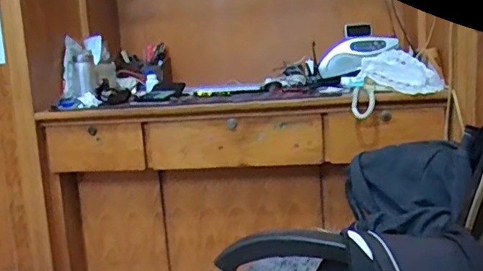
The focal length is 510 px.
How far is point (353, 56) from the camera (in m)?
1.657
